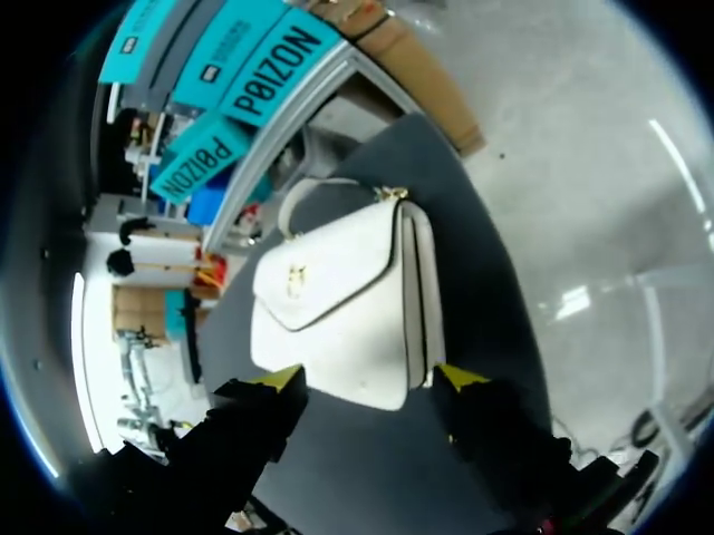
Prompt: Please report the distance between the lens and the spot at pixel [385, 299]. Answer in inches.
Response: It's about 5.2 in away.

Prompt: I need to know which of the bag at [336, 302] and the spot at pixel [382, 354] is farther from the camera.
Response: It's the bag at [336, 302].

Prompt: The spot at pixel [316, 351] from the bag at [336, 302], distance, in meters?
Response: Around 0.043 m.

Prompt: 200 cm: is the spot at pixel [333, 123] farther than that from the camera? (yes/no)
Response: no

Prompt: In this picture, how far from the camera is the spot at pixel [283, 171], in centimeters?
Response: Approximately 109.1 cm.

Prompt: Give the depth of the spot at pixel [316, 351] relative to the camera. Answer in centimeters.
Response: Estimated at 16.2 cm.

